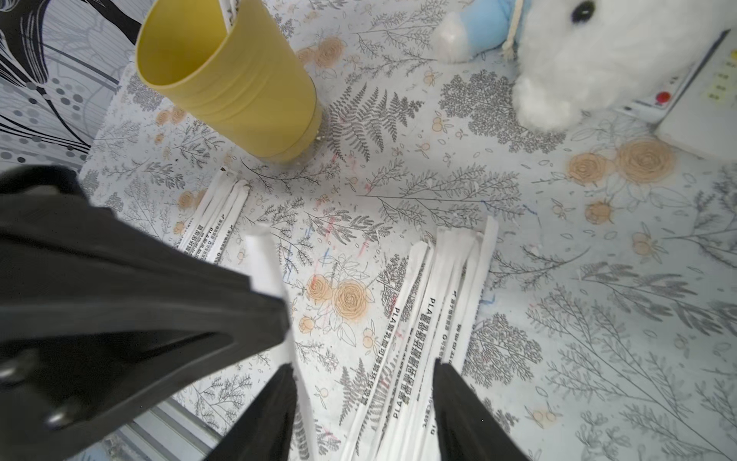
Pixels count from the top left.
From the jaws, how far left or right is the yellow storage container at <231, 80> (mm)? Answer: 105 millimetres to the left.
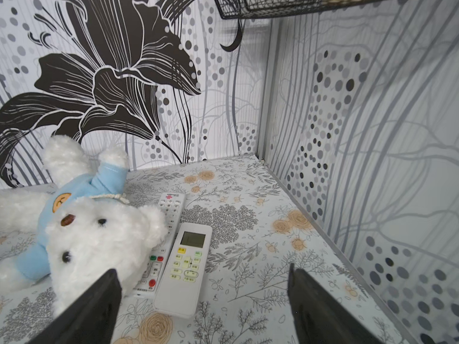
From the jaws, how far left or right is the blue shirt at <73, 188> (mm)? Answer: 195 millimetres to the left.
